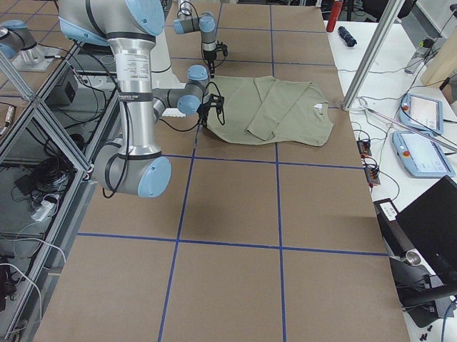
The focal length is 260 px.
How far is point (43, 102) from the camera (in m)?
1.611
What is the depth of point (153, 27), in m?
0.623
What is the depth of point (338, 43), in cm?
201.5
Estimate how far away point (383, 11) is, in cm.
105.4
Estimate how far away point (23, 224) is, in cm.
183.3
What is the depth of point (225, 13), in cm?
207.4
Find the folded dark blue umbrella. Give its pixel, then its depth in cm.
(350, 40), 197.7 cm
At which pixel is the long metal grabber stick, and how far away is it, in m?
(420, 132), 1.430 m
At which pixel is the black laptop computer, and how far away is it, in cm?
(429, 221), 87.6 cm
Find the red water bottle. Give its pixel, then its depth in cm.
(335, 12), 199.5 cm
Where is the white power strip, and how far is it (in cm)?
(43, 211), 185.9 cm
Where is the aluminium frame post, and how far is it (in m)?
(390, 11), 1.016 m
